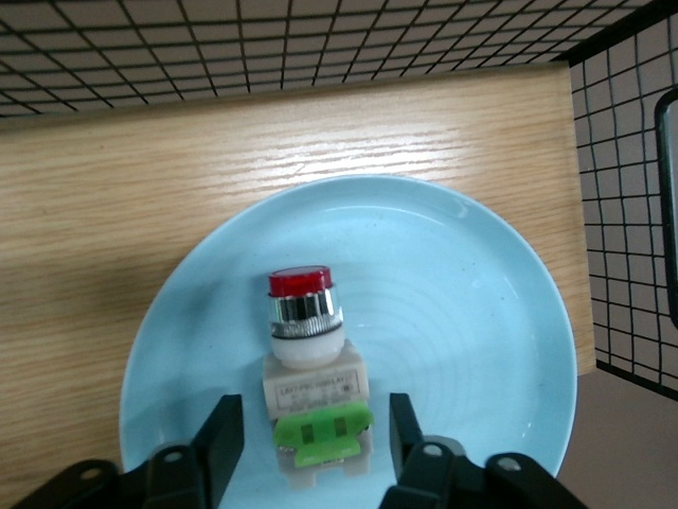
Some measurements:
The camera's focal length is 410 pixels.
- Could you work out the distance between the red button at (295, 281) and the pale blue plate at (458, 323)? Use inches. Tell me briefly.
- Straight-line distance, the red button at (295, 281) to the pale blue plate at (458, 323): 3.1 inches.
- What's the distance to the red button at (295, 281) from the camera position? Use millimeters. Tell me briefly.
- The red button at (295, 281) lies at roughly 156 millimeters from the camera.
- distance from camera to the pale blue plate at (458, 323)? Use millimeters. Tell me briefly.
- The camera is separated from the pale blue plate at (458, 323) by 185 millimeters.
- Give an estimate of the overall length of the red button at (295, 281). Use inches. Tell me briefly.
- The length of the red button at (295, 281) is about 0.9 inches.
